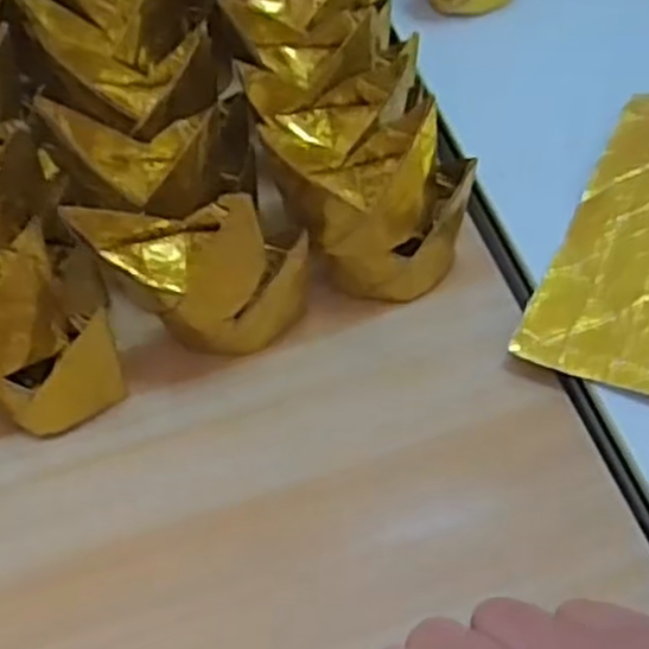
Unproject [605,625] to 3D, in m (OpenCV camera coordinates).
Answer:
(0.074, 0.079, 0.223)

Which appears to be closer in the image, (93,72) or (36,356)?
(36,356)

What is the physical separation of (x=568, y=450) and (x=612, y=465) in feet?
0.048

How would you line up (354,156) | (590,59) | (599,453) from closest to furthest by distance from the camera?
1. (599,453)
2. (354,156)
3. (590,59)

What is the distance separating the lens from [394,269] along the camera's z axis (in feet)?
1.026

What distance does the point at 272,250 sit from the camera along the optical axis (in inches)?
11.68

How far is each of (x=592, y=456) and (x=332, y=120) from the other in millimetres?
152

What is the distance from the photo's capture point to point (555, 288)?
0.312m

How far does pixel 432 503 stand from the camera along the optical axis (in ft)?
0.905

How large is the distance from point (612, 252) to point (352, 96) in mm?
108

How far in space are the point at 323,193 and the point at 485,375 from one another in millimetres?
82

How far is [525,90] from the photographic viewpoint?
15.17 inches

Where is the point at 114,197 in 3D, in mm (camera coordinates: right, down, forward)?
(-70, -41, 309)

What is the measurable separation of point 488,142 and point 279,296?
118 mm

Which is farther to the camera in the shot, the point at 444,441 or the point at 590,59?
the point at 590,59

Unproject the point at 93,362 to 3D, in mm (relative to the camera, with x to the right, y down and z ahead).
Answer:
(-73, 13, 287)

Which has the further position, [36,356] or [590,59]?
[590,59]

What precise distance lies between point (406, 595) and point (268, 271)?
4.49 inches

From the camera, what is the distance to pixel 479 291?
0.326 m

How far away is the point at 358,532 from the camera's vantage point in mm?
271

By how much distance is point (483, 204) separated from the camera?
13.53 inches

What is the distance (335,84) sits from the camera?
33.2cm

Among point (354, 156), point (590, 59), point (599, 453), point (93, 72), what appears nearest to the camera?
point (599, 453)
